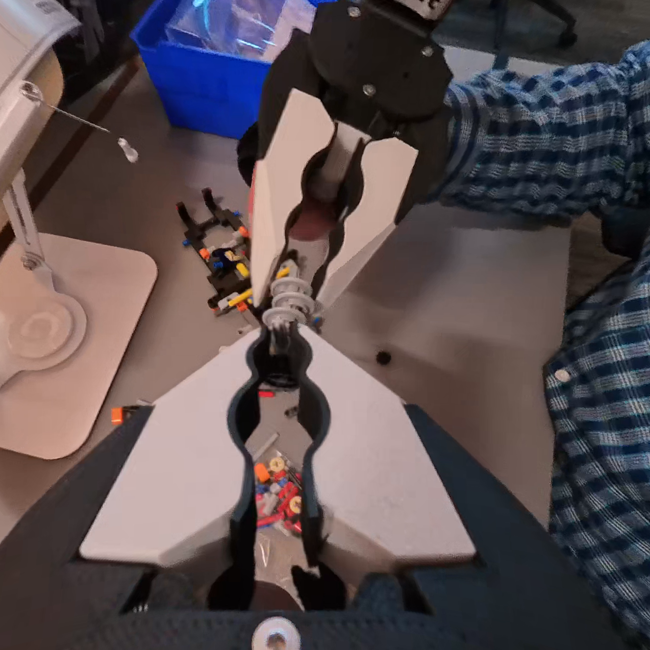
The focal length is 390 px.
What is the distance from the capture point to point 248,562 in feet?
0.911

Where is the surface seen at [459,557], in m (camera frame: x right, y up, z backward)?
(0.021, -0.038, -0.062)

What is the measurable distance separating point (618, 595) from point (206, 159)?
0.589 meters

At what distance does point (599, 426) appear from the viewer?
314 mm

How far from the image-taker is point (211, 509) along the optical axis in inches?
2.55

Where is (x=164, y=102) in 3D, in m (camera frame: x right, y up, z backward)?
(-0.196, 0.261, -0.487)

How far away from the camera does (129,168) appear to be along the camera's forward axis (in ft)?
1.571

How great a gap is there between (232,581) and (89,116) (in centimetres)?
57.4

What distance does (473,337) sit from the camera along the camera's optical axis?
1.326ft

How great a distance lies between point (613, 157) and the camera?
15.59 inches

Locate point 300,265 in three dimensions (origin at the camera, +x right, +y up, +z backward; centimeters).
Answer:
(-3.0, 5.8, -42.8)

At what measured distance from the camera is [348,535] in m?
0.063

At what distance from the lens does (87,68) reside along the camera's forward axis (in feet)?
1.726

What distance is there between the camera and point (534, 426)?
1.198ft

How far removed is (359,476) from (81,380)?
35.5 centimetres

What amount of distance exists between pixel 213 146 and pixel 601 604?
61.2 cm

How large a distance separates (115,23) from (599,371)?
674 millimetres
